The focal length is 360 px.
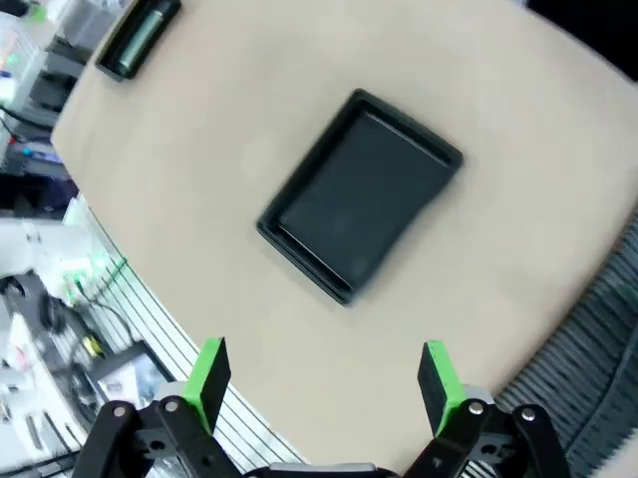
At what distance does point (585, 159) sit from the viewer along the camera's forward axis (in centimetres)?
28.9

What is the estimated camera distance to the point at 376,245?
0.367 metres

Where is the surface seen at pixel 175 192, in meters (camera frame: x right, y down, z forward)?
(-0.200, -0.078, 0.468)

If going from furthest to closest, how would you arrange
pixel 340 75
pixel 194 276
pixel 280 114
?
pixel 194 276 → pixel 280 114 → pixel 340 75

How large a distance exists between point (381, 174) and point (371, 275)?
0.108 m

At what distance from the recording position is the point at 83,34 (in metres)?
1.237

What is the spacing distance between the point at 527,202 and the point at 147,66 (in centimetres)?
60.6

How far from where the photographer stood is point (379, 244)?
36.6 cm

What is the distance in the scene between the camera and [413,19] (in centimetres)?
35.4

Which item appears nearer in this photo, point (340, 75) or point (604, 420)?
point (604, 420)

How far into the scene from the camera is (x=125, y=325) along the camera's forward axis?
69.3cm

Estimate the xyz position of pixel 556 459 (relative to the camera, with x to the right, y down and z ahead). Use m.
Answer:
(0.061, 0.054, 0.065)

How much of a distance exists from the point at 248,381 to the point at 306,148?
0.959 feet

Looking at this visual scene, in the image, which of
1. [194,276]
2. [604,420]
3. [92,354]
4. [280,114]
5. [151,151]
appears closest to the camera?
[604,420]

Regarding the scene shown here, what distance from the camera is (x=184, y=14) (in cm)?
48.6

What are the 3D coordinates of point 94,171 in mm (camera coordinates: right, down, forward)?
(-406, -139, 546)

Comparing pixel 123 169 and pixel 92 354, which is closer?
pixel 123 169

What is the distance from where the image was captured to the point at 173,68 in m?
0.484

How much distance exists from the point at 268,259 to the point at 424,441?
0.277 meters

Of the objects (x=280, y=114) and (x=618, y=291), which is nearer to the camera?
(x=618, y=291)

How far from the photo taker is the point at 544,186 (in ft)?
1.010

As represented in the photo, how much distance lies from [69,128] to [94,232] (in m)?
0.252

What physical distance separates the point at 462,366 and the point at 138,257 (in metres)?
0.463
